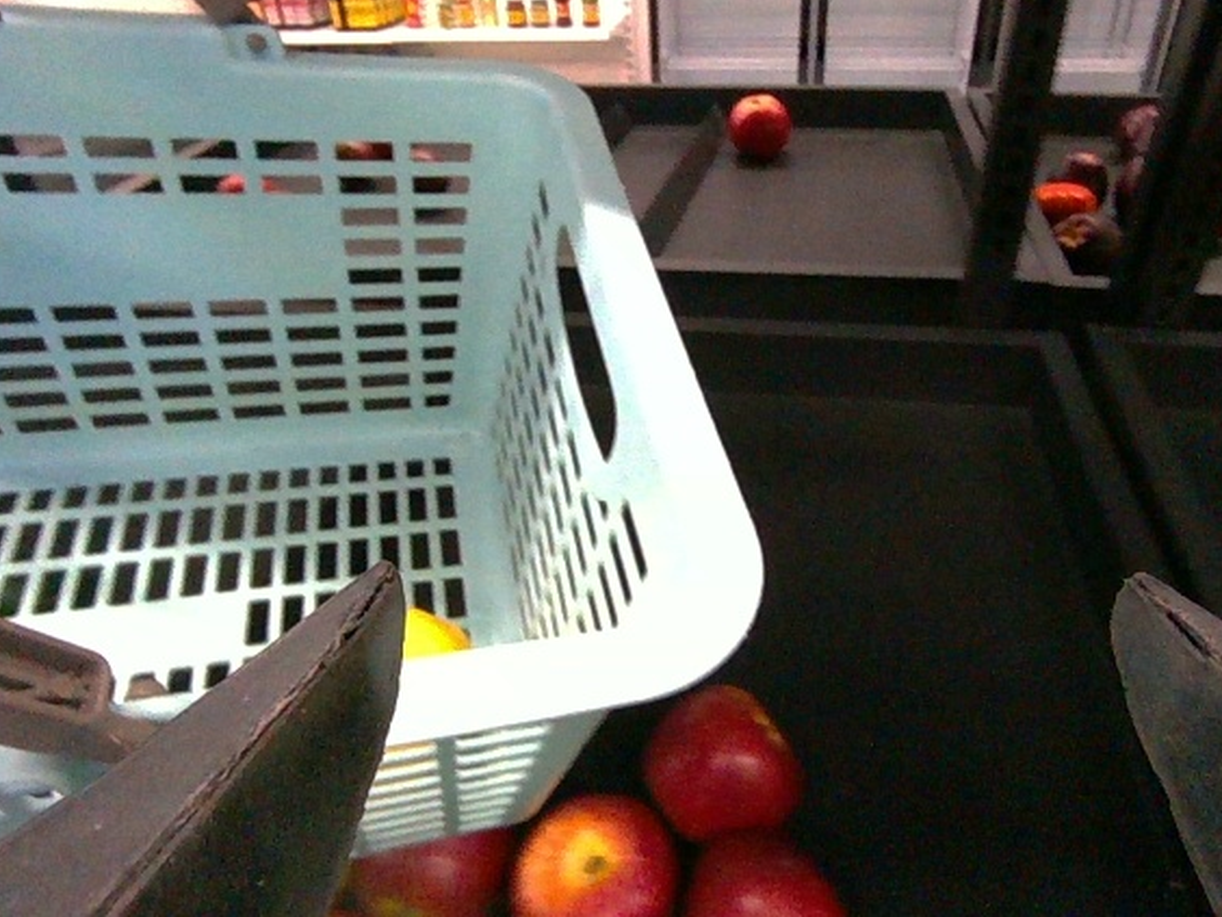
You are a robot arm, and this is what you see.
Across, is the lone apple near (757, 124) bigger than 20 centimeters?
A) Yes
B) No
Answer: B
